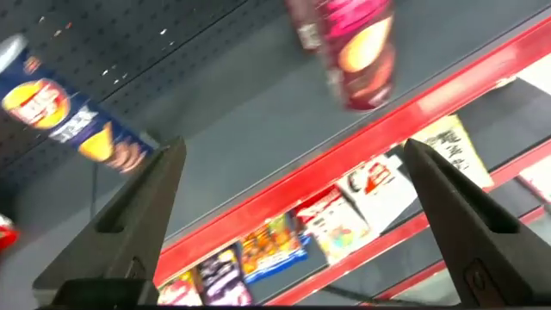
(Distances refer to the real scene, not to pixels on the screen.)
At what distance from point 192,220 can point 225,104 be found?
18.1 cm

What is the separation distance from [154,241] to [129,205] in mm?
15

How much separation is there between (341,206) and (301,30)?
415 mm

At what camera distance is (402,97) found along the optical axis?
0.302 m

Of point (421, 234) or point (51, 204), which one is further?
point (421, 234)

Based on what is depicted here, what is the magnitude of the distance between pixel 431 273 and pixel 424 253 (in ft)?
0.202

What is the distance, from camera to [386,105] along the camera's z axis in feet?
1.000

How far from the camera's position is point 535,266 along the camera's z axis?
0.226 feet

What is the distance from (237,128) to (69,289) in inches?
13.14

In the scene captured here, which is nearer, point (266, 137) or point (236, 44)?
point (266, 137)

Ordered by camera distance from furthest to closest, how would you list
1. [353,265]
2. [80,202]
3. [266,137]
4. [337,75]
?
[353,265] → [80,202] → [266,137] → [337,75]

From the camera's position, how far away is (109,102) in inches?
19.52

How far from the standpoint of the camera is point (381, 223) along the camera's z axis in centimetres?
64.5

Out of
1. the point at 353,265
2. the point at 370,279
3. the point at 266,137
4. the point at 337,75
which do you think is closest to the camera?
the point at 337,75

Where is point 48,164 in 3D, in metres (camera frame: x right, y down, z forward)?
(-0.436, 0.008, 0.541)

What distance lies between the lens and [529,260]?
7.0 centimetres

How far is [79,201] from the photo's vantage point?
0.464 meters

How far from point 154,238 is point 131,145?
32.1cm

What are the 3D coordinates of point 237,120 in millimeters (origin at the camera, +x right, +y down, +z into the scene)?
(-54, -55, 398)

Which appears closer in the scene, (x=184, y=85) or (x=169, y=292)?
(x=184, y=85)

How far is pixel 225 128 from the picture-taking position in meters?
0.399

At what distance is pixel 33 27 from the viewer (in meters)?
0.390

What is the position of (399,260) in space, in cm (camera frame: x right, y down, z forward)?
(41.6, 33.7, 95.4)
